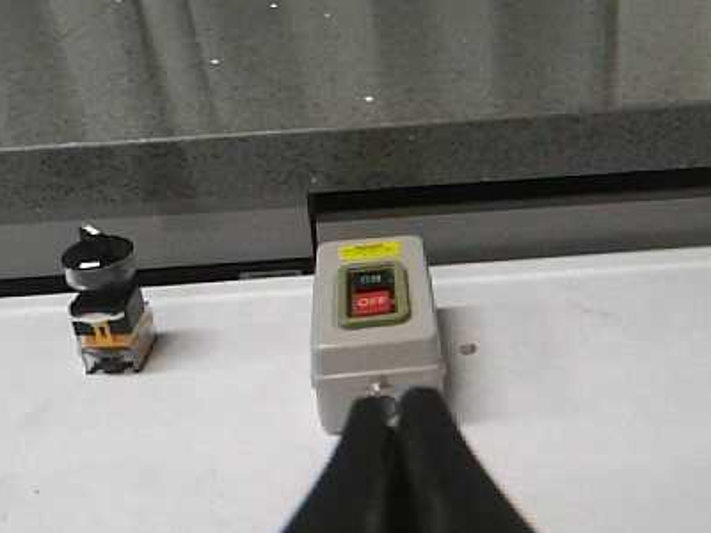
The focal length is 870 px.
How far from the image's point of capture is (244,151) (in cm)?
50.0

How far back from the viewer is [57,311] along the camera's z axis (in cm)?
52.9

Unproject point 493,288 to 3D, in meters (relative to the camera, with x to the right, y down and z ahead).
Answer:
(0.081, 0.013, 0.509)

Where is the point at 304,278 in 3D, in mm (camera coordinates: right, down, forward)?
(-31, 7, 540)

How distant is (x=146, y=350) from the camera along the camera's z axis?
1.563ft

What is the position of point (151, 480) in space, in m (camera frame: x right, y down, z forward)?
(-0.088, 0.093, 0.392)

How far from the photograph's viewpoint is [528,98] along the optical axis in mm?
515

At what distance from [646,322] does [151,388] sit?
0.260 meters

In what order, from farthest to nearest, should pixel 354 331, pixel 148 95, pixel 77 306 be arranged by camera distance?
pixel 148 95
pixel 77 306
pixel 354 331

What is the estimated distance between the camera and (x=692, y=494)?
0.355 metres

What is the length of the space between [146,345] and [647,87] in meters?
0.324

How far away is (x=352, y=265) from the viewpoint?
0.440 meters

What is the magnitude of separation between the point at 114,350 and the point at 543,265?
252 millimetres

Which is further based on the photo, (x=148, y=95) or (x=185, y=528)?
(x=148, y=95)

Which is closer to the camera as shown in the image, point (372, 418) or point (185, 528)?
point (372, 418)

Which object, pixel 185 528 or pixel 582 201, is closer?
pixel 185 528

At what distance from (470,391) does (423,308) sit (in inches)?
2.09

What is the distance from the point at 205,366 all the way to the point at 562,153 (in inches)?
9.13

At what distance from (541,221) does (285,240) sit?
0.517 feet

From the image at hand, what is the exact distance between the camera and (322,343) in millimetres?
386

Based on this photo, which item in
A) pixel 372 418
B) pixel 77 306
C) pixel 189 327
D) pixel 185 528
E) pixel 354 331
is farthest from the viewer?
pixel 189 327

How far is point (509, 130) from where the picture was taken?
491mm

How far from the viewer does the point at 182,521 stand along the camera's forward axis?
1.212 ft
